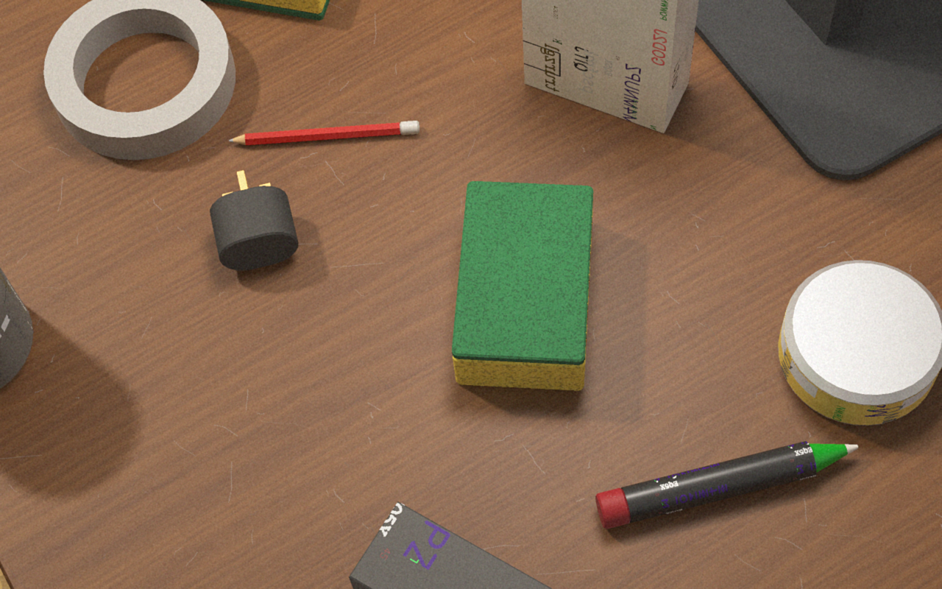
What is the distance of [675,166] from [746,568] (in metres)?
0.243

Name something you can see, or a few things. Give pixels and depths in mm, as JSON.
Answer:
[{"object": "marker", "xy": [716, 482], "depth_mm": 823}, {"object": "sponge", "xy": [523, 286], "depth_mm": 858}]

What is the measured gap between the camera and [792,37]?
0.960 meters

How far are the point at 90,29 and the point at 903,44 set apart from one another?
0.488 m

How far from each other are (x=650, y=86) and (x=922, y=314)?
7.81 inches

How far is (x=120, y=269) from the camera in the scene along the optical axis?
92.0 centimetres

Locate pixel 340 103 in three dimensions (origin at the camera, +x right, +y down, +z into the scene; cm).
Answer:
(-7.9, -11.5, 96.6)

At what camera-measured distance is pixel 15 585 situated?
835mm

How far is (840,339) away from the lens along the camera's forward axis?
2.750 feet

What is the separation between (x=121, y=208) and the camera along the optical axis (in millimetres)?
939

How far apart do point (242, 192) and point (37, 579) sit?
0.236 m

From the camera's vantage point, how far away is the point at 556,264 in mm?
863

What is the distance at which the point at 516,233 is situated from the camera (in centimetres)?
87.3

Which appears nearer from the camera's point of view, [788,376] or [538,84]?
[788,376]

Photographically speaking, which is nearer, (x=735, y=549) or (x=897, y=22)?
(x=735, y=549)

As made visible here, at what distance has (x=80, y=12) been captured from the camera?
3.207 ft

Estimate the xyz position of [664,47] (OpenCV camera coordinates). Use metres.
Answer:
(0.105, -0.134, 0.873)
